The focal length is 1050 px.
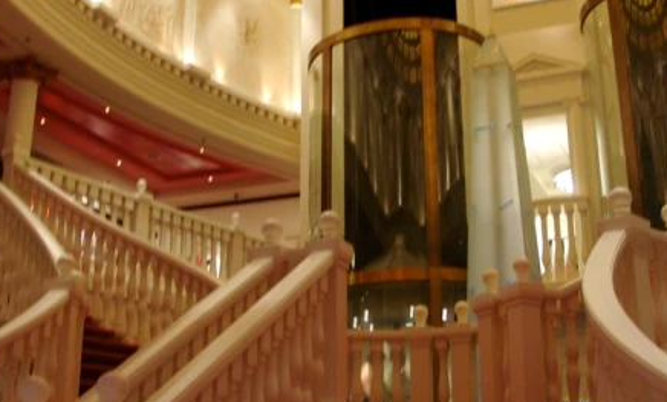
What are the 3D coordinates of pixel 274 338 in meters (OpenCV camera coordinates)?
(-0.23, 0.53, 4.06)

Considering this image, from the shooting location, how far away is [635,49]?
1011 centimetres

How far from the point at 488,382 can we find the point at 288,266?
120cm

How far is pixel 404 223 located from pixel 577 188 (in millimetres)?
1865

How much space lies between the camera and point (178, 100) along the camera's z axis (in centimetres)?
1186

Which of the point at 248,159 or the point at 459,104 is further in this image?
the point at 248,159

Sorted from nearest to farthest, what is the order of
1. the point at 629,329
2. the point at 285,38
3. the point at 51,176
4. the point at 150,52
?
the point at 629,329, the point at 51,176, the point at 150,52, the point at 285,38

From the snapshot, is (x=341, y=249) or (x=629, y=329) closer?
(x=629, y=329)

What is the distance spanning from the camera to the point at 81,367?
6.39 m

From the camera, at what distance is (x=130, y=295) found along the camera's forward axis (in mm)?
7536

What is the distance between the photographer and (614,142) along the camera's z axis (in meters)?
9.94

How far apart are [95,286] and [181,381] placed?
423cm

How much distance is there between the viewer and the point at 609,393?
3.37 m

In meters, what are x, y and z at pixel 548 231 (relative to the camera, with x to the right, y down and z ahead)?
(2.02, 0.28, 9.87)

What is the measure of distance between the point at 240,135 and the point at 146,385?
9.11m

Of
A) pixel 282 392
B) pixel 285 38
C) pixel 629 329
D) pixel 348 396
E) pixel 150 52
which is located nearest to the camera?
pixel 629 329

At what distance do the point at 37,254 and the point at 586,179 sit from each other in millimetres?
6045

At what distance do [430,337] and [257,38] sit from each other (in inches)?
338

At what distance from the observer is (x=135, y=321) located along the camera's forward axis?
745 centimetres

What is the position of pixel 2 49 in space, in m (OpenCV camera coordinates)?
(-3.23, -1.48, 10.15)

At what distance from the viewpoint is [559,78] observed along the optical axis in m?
11.5

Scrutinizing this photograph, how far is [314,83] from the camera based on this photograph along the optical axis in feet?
39.1

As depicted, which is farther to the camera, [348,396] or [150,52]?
[150,52]
